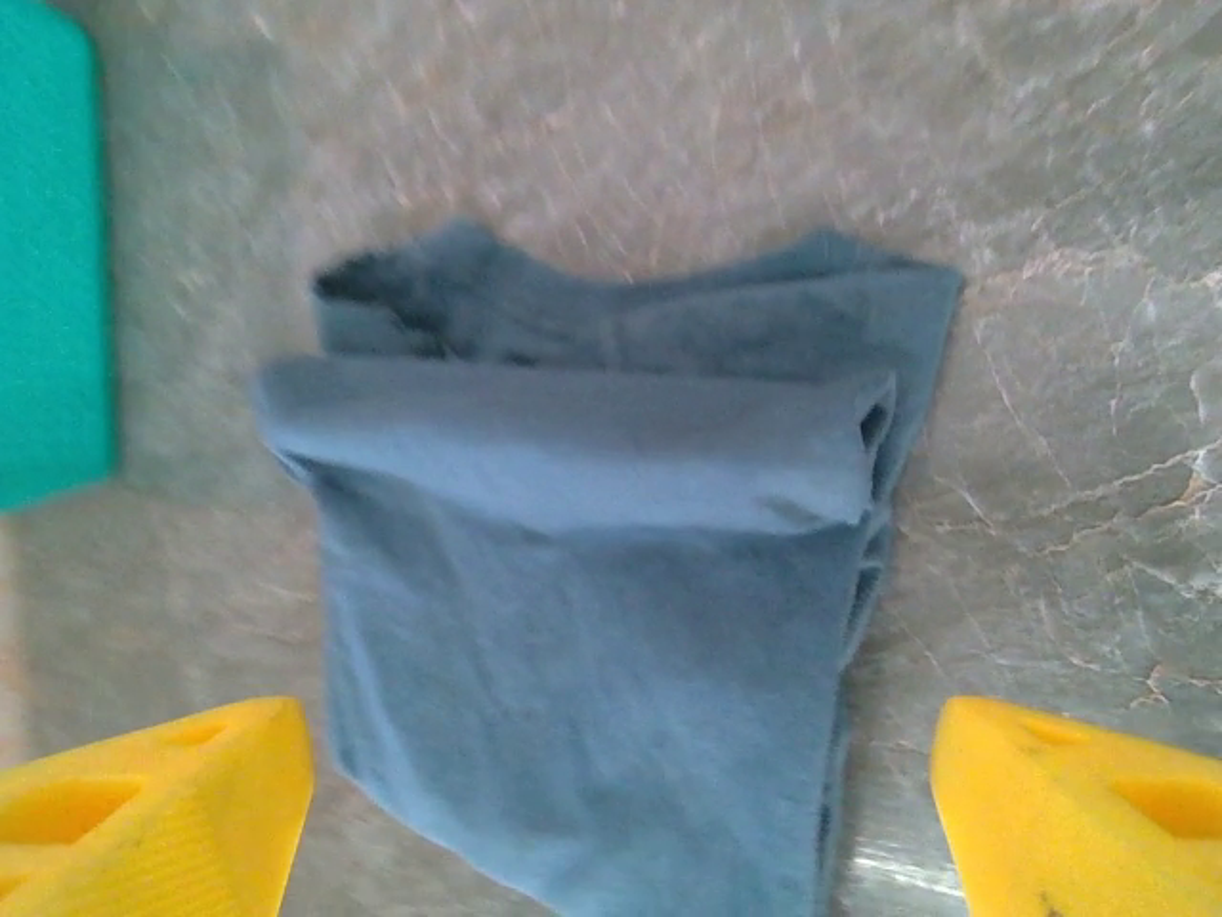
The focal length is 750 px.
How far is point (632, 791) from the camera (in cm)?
24.6
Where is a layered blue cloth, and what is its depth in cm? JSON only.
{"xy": [604, 497], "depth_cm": 20.8}
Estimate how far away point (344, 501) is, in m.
0.287
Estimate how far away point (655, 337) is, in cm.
25.4
